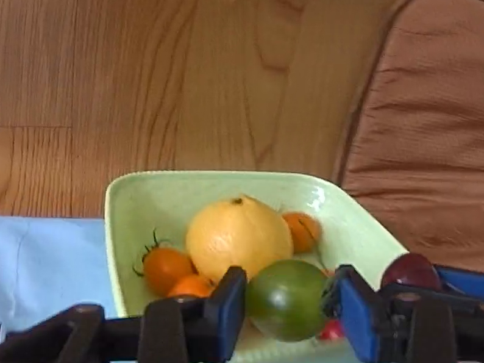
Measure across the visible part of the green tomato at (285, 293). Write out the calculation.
Real size: about 2.8 cm
Edge pixels: (285, 341), (286, 260)
Size in the image = sqrt((286 - 285)^2 + (341 - 260)^2) = 81 px
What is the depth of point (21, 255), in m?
0.258
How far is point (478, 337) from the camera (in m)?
0.094
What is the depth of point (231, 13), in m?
0.331
